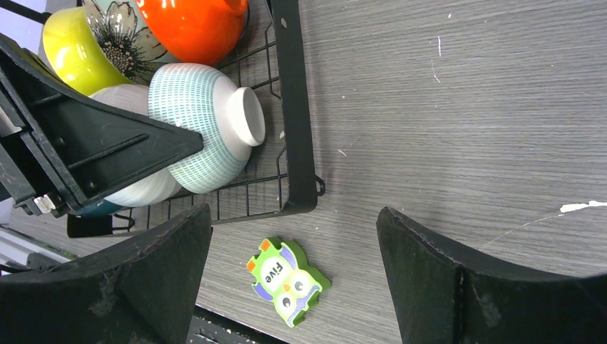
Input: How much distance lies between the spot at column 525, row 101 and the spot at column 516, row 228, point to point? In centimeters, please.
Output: 8.8
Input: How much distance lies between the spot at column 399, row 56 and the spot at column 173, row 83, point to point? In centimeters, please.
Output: 18.1
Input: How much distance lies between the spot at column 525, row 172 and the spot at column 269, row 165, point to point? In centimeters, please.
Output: 20.9
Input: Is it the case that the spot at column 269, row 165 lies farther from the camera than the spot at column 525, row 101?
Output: yes
